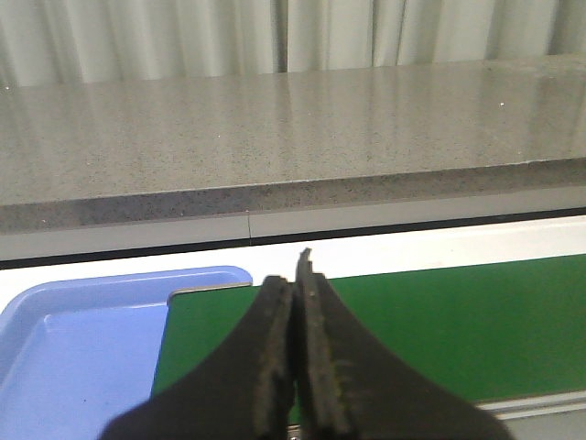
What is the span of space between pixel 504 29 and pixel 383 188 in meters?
0.87

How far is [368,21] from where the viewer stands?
111.0cm

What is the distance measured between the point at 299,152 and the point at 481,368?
406 mm

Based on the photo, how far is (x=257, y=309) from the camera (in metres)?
0.09

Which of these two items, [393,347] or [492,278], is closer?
[393,347]

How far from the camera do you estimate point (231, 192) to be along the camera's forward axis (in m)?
0.58

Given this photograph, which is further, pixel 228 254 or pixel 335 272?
pixel 228 254

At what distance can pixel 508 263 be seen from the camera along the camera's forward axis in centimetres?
44.5

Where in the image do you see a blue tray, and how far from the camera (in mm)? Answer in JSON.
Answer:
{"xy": [63, 339], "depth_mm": 476}

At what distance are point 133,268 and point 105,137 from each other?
0.928 ft

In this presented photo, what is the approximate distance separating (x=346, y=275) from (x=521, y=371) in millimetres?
246

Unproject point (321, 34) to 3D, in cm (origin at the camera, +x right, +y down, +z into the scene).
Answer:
(7.1, -42.1, 114.9)

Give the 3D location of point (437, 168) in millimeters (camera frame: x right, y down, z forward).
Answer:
(189, -41, 594)

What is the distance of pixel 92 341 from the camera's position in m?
0.47

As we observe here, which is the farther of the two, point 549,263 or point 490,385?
point 549,263

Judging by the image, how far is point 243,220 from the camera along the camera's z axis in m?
0.61

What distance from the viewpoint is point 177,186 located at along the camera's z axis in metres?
0.58

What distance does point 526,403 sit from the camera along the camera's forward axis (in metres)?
0.32
